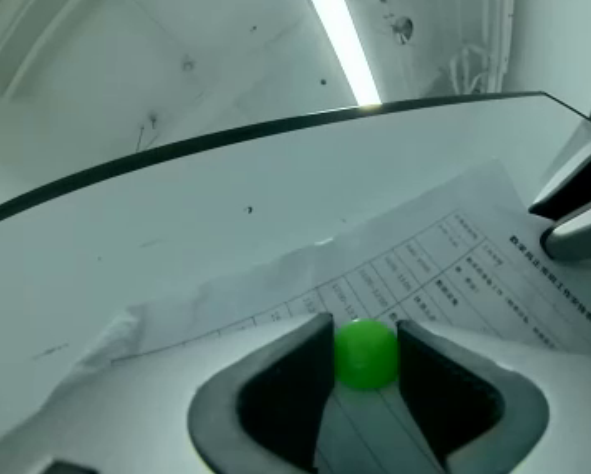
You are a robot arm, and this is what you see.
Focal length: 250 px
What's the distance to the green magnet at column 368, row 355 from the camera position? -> About 4.3 inches
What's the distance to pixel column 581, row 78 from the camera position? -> About 39.6 inches
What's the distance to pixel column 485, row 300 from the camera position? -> About 4.3 inches
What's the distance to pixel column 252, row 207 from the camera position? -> About 6.1 inches
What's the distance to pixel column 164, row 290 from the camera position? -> About 4.9 inches
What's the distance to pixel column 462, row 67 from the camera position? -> About 74.4 inches
